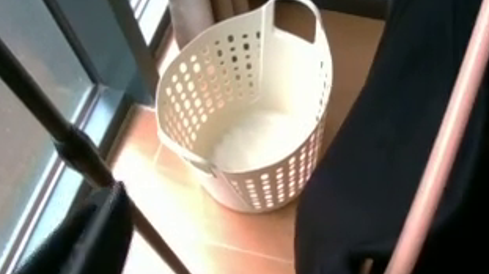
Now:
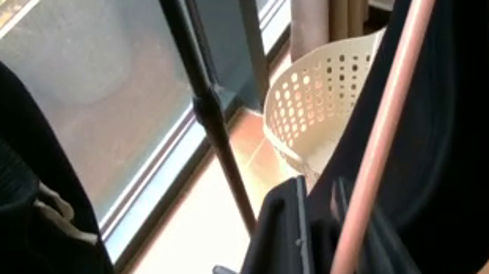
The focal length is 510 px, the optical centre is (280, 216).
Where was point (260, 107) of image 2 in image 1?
[153, 103]
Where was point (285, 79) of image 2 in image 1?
[173, 71]
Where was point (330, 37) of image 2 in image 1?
[215, 16]
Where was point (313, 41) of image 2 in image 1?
[197, 23]
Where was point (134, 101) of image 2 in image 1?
[7, 121]
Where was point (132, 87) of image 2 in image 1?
[1, 106]
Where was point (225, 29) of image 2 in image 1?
[95, 23]
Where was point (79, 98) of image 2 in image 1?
out of view
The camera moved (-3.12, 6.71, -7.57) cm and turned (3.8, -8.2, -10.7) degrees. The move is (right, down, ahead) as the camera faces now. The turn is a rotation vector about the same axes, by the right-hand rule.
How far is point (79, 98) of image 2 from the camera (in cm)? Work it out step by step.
Match in image 1: out of view, so can't triangulate
Depth by eye ~ 119.6 cm
